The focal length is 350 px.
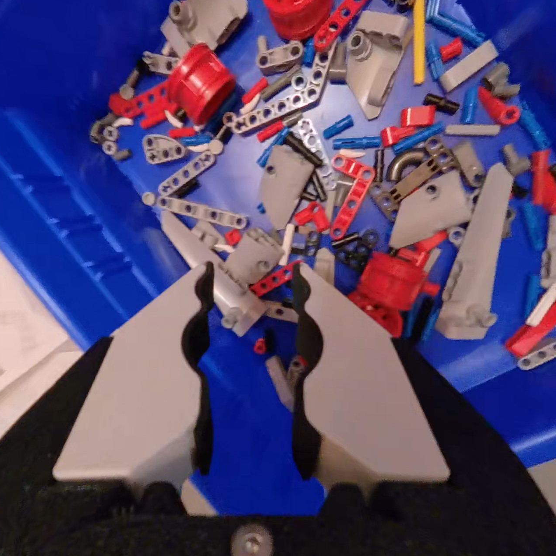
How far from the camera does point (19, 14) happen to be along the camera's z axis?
0.137m

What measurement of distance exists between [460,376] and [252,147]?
0.178m

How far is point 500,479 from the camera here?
6.3cm

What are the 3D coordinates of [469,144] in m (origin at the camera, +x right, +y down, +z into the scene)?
(0.090, -0.062, 0.180)

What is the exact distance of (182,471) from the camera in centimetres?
6.7

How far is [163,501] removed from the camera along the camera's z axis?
0.054m

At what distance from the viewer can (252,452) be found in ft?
0.560

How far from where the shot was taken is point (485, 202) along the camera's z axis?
17.6 cm

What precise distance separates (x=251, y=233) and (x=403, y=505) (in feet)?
0.527

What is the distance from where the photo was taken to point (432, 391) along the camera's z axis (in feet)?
0.263

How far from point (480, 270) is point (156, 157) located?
186 millimetres

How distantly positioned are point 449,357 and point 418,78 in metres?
0.147

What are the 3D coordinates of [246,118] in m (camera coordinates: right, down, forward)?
(-0.018, -0.083, 0.192)

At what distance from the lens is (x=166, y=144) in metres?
0.205

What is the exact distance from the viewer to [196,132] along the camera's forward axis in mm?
203

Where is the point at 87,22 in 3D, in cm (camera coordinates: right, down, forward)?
(-8.5, -11.2, 15.9)
